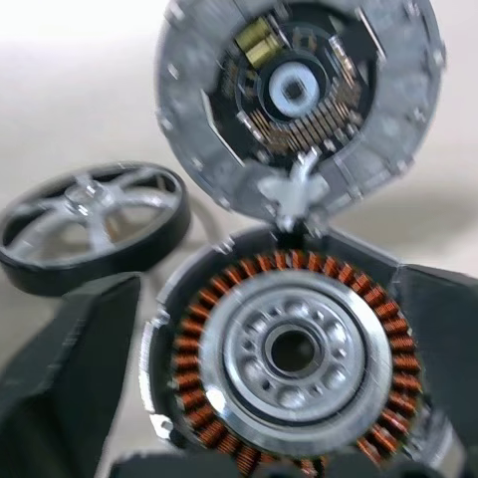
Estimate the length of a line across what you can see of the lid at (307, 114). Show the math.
Actual size ≈ 8.9 cm
Edge pixels: (157, 114), (432, 114)
Size in pixels = 432 − 157 = 275 px
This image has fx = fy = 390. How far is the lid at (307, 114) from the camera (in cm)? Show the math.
Distance = focal length × actual size / size in pixels = 390 × 8.9 / 275 = 12.6 cm
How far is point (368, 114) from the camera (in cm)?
12.7
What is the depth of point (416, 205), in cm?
17.6
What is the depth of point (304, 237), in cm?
14.4
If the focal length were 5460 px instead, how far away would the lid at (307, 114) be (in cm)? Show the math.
Distance = focal length × actual size / size in pixels = 5460 × 8.9 / 275 = 176.7 cm
